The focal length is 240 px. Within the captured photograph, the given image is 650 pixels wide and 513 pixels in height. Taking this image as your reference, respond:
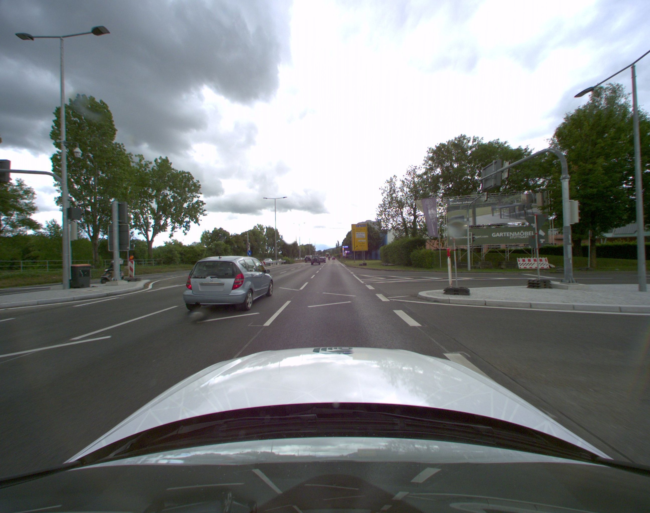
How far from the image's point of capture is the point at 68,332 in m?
5.22

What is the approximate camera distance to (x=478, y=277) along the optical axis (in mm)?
15936

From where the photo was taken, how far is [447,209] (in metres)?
23.3

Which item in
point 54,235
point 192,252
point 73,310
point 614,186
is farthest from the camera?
point 192,252

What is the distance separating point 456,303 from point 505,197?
19.5 meters

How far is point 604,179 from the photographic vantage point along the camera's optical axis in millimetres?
16394

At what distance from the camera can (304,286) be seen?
41.6 feet

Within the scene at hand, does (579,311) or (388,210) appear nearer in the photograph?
(579,311)

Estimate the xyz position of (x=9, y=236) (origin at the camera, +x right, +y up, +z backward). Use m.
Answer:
(-35.43, 2.04, -26.93)

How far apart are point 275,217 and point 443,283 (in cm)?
3283

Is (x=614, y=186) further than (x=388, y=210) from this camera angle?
No

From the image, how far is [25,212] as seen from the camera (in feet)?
92.5

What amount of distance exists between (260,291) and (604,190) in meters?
26.7

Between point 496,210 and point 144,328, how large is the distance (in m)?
26.2

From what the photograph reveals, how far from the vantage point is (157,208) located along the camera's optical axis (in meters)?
42.1

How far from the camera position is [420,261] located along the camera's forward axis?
2494 centimetres

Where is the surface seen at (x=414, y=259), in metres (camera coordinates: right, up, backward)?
(9.23, -0.47, -26.39)

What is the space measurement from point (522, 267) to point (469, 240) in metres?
4.58

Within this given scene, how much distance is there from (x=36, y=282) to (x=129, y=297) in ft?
68.0

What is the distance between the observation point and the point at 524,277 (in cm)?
1518

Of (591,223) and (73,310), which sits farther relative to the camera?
(591,223)

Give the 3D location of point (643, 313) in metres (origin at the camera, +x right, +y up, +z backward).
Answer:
(8.30, -1.52, -6.43)

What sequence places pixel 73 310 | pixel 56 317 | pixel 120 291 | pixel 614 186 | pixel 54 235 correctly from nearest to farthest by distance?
1. pixel 56 317
2. pixel 73 310
3. pixel 120 291
4. pixel 614 186
5. pixel 54 235
